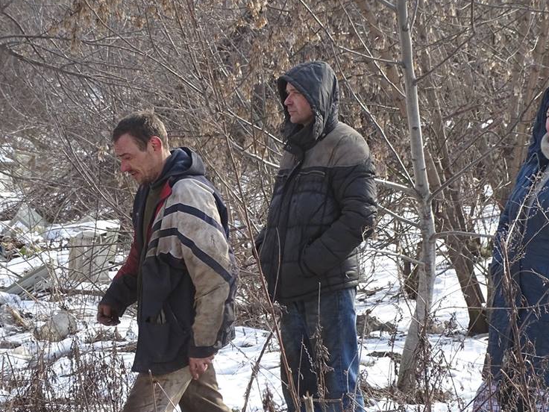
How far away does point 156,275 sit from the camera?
265 inches

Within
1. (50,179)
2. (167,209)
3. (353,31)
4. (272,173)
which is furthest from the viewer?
(50,179)

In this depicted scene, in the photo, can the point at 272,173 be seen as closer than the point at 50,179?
Yes

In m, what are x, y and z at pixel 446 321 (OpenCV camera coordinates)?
(1.59, 1.07, 16.30)

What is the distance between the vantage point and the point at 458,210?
14.4 m

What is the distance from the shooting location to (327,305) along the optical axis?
24.1 ft

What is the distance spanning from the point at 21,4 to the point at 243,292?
8321mm

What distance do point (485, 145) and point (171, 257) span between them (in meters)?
9.39

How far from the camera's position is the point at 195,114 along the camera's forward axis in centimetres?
1357

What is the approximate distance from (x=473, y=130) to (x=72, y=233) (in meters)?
7.02

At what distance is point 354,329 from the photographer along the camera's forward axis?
24.2ft

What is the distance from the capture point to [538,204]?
229 inches

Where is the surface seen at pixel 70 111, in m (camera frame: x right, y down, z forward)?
(-1.91, -0.88, 16.40)

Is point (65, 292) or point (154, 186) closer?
point (154, 186)

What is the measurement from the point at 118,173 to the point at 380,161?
226cm

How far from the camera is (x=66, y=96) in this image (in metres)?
16.4

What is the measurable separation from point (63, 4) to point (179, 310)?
12.1 metres

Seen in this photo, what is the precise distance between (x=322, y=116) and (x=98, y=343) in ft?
24.3

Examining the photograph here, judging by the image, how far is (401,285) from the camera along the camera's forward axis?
13.1m

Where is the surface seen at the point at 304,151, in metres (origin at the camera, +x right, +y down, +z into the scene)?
(0.13, -0.23, 7.61)

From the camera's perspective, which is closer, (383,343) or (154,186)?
(154,186)

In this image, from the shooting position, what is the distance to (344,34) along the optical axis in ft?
41.7

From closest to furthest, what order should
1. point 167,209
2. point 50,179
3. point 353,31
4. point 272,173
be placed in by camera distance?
point 167,209 → point 353,31 → point 272,173 → point 50,179
